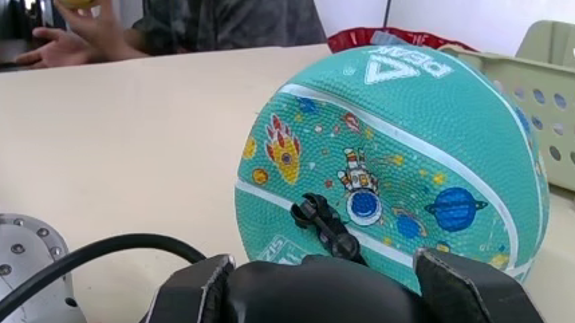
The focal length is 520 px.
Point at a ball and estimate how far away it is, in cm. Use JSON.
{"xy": [424, 157], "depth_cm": 23.6}
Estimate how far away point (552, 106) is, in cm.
47.1
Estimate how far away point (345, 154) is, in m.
0.258
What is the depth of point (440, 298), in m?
0.081
